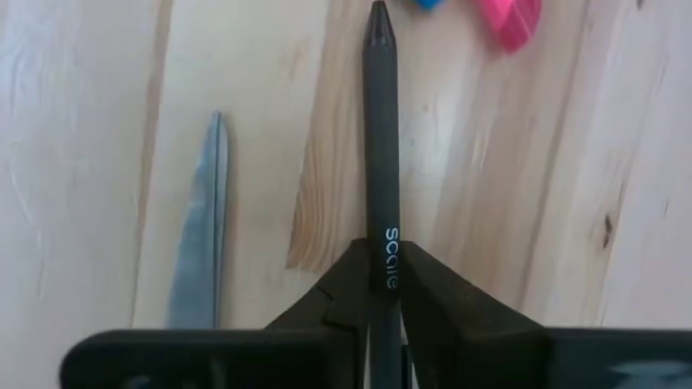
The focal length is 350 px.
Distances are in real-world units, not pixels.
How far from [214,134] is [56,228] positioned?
48mm

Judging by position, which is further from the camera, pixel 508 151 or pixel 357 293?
pixel 508 151

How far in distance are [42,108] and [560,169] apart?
0.131m

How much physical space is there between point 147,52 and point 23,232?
56 millimetres

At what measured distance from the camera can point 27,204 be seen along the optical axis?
0.087 meters

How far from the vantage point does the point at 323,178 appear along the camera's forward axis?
88 mm

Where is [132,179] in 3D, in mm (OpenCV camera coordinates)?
(-53, -4, 86)

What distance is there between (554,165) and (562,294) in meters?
0.038

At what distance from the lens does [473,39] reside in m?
0.085

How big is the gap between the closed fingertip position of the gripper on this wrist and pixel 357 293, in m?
0.038

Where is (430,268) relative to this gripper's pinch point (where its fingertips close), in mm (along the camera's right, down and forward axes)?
(10, -1, -24)

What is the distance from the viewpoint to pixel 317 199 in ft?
0.291

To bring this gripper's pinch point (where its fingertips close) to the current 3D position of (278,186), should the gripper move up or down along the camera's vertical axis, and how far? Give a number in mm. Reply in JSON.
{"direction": "up", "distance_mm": 21}

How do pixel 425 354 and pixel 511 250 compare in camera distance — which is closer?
pixel 425 354

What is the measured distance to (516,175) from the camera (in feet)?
0.307

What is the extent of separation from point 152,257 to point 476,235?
8.6cm

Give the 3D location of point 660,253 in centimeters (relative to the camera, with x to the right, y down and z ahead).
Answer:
(9.0, 1.6, 10.0)

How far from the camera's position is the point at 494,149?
92 millimetres

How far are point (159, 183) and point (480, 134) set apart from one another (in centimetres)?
8.2

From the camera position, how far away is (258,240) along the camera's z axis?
0.090m

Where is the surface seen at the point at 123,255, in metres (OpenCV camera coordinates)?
(-0.058, 0.015, 0.090)

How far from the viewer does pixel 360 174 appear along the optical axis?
0.291 feet

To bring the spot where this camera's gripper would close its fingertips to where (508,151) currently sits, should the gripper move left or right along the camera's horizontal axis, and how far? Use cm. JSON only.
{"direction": "right", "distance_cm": 3.2}

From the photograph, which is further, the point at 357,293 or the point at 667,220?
the point at 667,220

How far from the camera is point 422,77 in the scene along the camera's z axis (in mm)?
85
